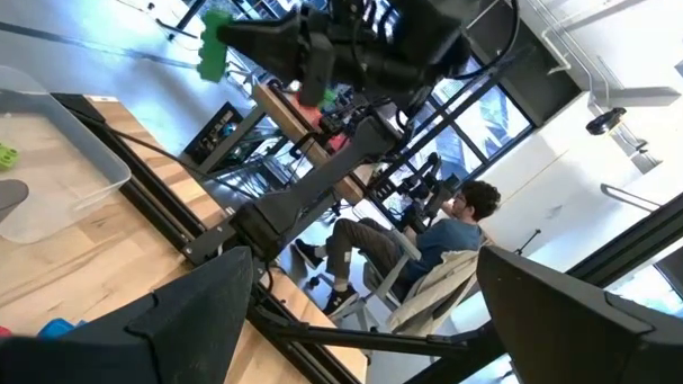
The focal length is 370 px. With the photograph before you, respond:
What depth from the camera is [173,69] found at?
3359 millimetres

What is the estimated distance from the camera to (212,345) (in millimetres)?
78

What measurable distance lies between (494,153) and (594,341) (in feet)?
15.406

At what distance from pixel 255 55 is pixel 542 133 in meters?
4.641

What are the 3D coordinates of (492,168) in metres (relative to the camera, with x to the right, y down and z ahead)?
(1.810, -0.282, 4.391)

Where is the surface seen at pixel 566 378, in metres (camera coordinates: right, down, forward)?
(0.045, 0.038, 0.072)

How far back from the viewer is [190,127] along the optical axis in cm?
280.2

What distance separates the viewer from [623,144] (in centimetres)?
392.9

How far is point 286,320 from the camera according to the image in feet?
1.966

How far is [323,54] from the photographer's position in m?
0.288

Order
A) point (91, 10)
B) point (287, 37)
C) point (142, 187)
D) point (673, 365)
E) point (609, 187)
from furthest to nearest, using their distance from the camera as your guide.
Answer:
point (609, 187) → point (91, 10) → point (142, 187) → point (287, 37) → point (673, 365)

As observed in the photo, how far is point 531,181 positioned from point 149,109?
3997mm

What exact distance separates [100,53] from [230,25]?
2.855 m

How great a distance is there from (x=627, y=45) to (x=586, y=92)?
0.863 meters

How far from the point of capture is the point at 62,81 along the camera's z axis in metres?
2.031

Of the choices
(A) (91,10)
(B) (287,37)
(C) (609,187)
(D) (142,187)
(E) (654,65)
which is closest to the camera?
(B) (287,37)

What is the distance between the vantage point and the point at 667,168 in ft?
11.655

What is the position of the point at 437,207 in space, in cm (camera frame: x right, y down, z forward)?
(47.5, 7.9, 181.6)

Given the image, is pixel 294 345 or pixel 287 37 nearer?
pixel 287 37

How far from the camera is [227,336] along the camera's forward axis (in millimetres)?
86

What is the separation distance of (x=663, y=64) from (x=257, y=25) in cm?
406.7

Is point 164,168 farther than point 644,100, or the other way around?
point 644,100
